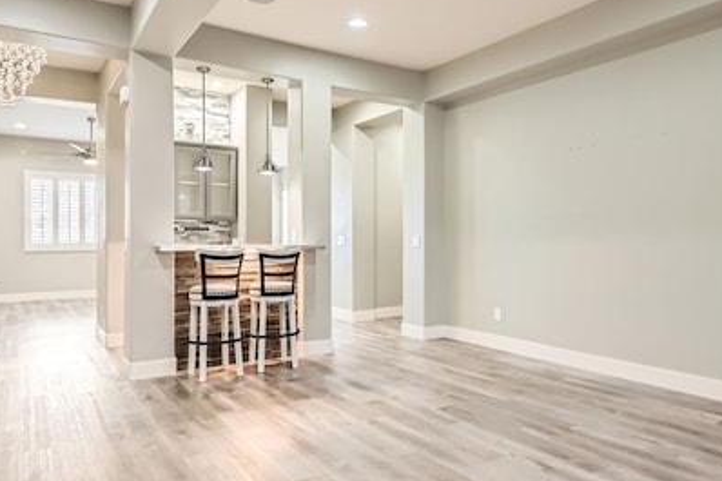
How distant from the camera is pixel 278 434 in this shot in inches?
133

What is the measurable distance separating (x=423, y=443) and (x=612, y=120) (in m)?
3.21

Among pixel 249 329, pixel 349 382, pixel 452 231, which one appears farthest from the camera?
pixel 452 231

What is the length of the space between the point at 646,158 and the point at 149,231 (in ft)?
13.9

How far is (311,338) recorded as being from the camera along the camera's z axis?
5.62 meters

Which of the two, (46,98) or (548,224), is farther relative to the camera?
(46,98)

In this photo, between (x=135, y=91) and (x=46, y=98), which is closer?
(x=135, y=91)

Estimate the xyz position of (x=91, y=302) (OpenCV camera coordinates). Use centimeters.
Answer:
(-489, 113, 1037)

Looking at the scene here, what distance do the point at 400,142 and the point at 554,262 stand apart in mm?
3771

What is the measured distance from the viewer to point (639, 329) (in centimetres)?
438

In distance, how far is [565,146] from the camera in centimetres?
504

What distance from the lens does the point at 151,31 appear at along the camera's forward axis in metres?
4.32

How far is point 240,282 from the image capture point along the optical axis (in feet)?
17.5

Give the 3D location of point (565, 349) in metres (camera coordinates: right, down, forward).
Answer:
(1.92, 1.02, 5.01)

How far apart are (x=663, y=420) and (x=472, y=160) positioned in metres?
3.47

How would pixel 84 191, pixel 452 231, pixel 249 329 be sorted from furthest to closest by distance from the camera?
pixel 84 191 → pixel 452 231 → pixel 249 329

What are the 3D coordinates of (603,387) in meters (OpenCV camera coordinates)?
(1.93, 1.17, 4.24)

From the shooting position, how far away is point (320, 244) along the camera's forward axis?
5624mm

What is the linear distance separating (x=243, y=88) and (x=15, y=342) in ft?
13.4

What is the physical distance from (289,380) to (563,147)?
327 cm

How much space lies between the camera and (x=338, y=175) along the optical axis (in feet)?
28.1

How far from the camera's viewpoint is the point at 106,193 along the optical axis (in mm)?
6281
